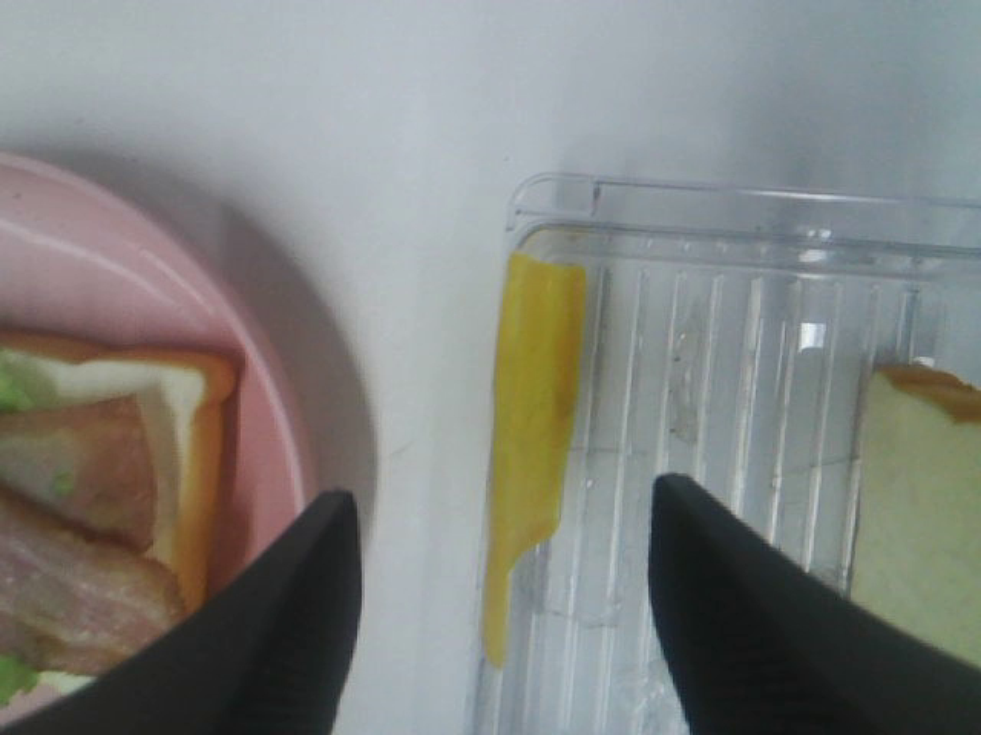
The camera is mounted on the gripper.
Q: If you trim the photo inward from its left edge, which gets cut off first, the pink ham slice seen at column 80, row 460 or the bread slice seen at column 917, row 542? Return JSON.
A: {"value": "the pink ham slice"}
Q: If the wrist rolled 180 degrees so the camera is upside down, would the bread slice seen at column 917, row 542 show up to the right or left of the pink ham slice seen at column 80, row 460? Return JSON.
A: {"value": "left"}
